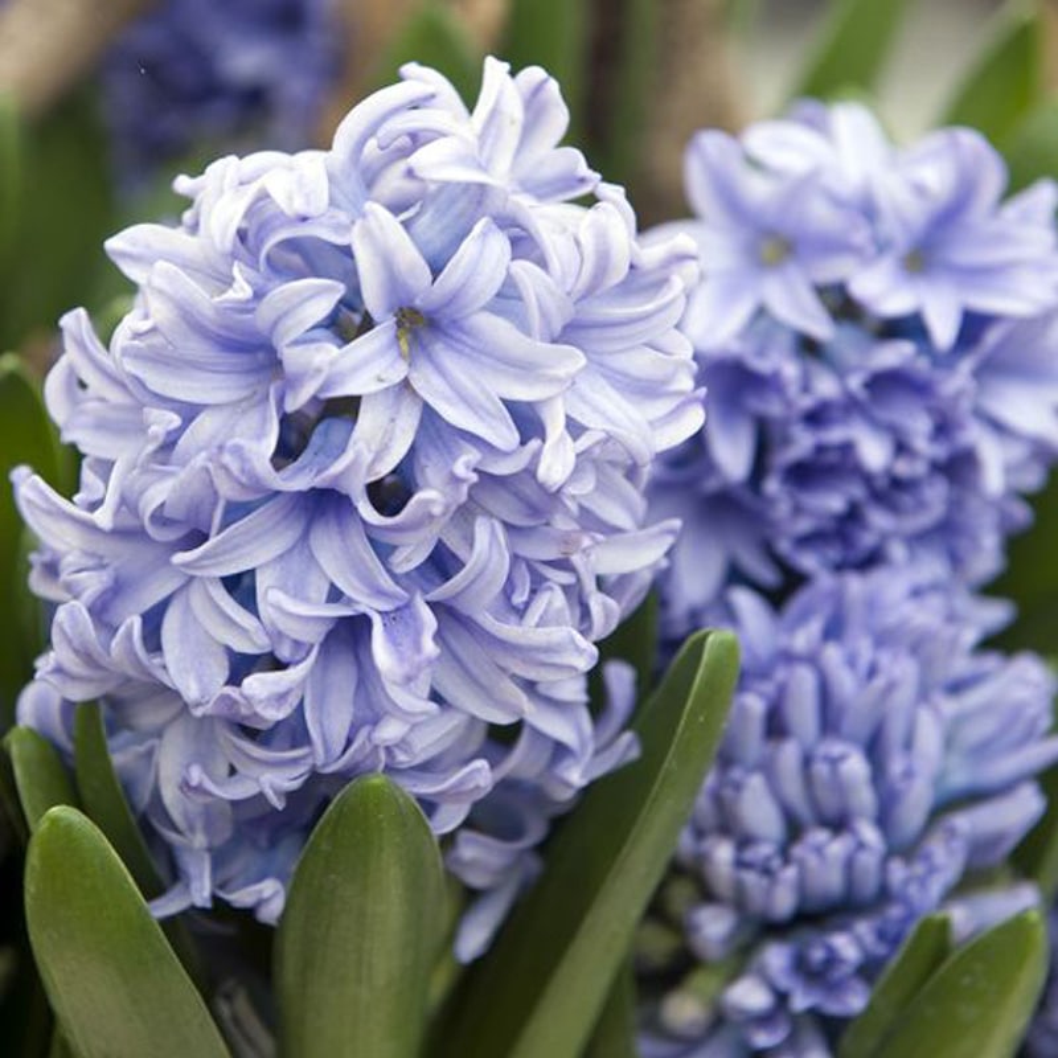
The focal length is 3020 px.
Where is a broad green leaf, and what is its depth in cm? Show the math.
Pixel: (110, 799)
Opposite edges: (77, 708), (150, 898)
Apparent span = sqrt((150 - 77)^2 + (898 - 708)^2) = 204 px
Actual span: about 2.7 cm
Depth = focal length * actual span / apparent span = 3020 * 2.7 / 204 = 40.0 cm
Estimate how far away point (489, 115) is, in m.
0.38
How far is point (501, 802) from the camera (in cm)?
42.3
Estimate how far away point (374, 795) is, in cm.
37.3
